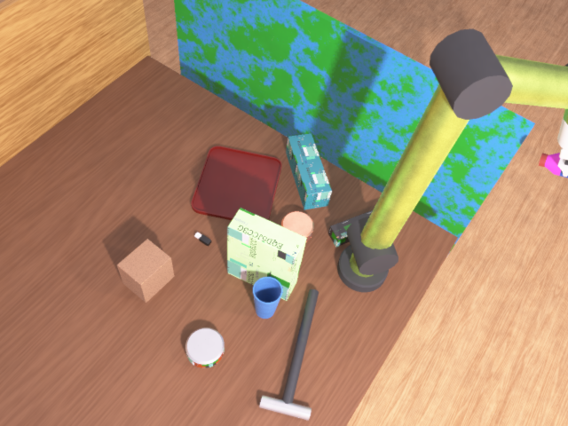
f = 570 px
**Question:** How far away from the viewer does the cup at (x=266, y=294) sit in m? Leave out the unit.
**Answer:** 1.36

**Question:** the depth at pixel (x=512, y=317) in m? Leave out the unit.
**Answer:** 2.16

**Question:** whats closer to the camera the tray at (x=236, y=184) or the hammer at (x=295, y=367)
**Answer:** hammer

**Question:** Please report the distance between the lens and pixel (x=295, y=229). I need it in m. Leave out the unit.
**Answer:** 1.46

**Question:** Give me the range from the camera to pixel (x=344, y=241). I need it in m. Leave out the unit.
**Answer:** 1.48

